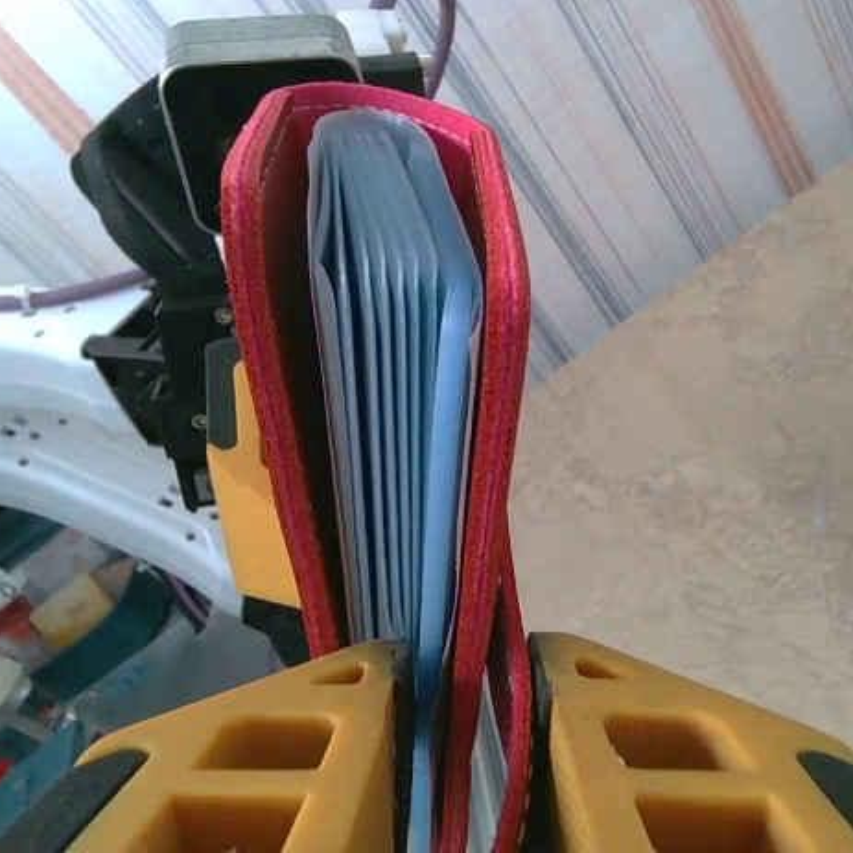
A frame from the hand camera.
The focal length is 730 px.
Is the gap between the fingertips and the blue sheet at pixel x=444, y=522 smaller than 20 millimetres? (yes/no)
no
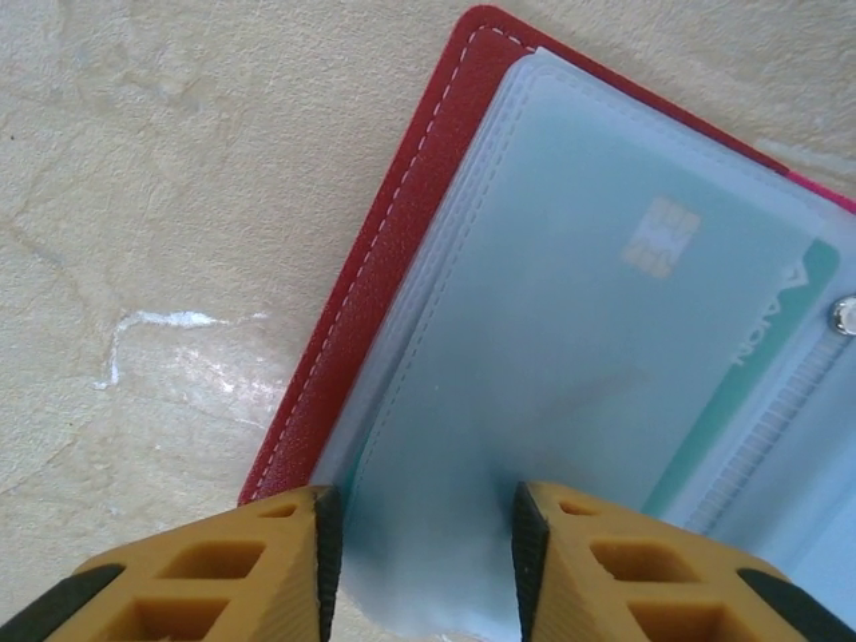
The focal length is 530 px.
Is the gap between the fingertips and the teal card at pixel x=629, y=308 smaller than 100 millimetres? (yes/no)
yes
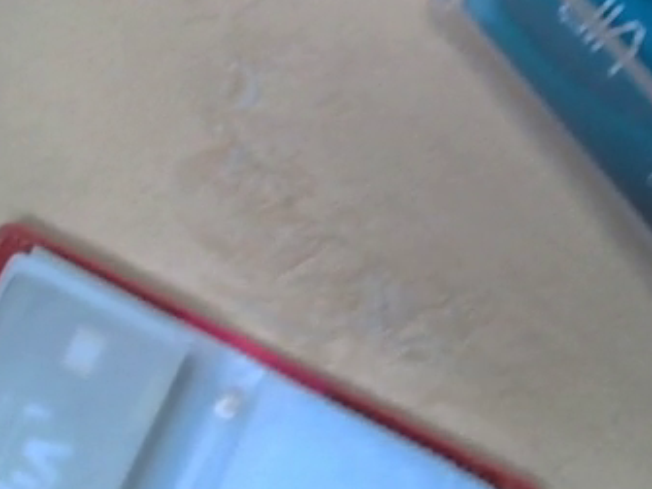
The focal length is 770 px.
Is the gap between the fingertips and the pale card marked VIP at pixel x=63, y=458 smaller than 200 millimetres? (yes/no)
yes
